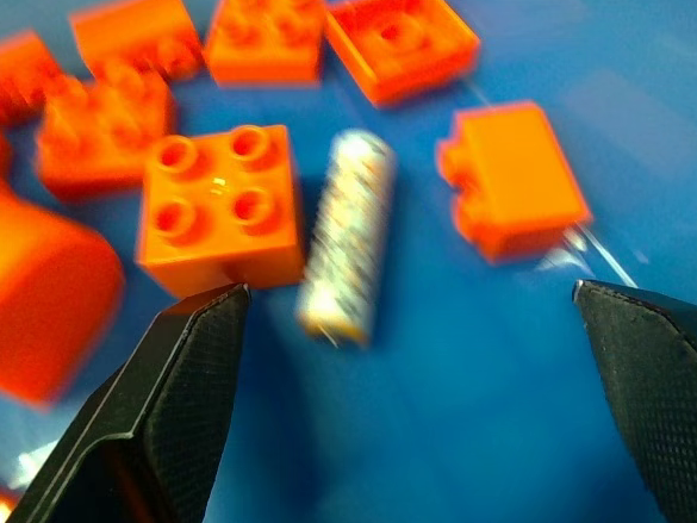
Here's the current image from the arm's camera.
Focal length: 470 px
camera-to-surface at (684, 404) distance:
69 mm
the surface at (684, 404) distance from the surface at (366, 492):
53 mm
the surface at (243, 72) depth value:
138 mm
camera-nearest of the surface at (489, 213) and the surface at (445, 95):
The surface at (489, 213)
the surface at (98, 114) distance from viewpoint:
123 mm
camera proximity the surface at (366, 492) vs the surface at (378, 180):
The surface at (366, 492)
